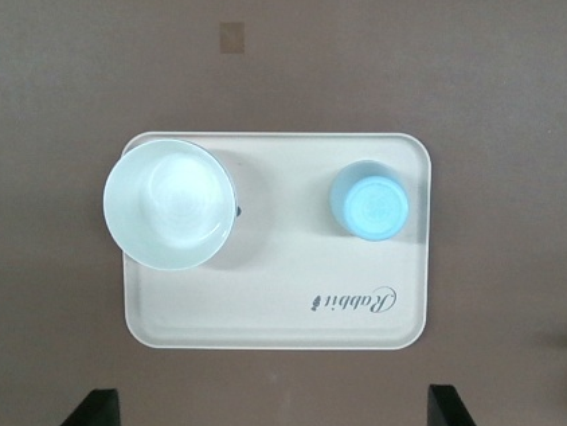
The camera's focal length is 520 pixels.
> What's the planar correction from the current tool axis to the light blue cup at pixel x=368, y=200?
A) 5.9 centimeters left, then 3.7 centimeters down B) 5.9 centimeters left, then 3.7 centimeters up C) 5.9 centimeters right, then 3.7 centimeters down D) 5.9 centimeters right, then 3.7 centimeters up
D) 5.9 centimeters right, then 3.7 centimeters up
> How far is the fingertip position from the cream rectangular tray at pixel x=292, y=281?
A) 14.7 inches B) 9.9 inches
A) 14.7 inches
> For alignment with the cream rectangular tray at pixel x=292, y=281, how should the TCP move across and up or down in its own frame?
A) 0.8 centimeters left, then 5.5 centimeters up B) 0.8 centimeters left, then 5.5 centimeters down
B) 0.8 centimeters left, then 5.5 centimeters down
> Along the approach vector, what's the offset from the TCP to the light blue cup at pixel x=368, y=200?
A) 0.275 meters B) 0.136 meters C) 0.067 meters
A) 0.275 meters
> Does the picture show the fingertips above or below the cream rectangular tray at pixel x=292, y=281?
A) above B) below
B) below
